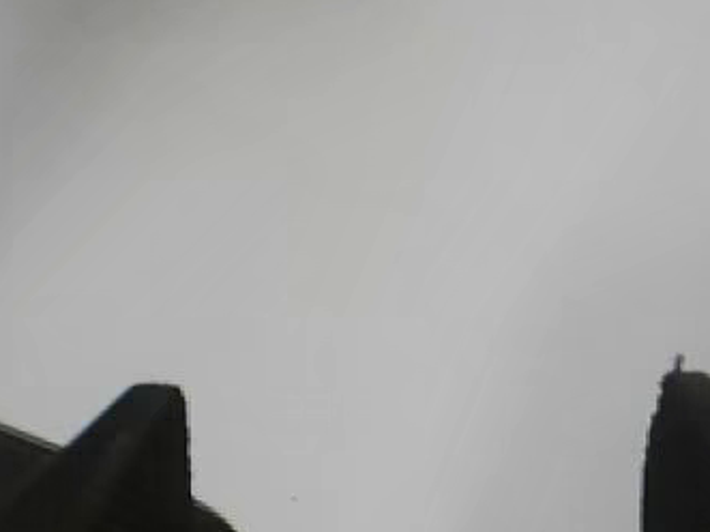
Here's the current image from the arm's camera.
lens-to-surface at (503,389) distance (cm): 35.1
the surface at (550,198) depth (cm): 38.1
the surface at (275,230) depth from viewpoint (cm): 39.1
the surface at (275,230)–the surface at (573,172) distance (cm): 11.2
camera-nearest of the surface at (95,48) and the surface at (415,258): surface at (415,258)
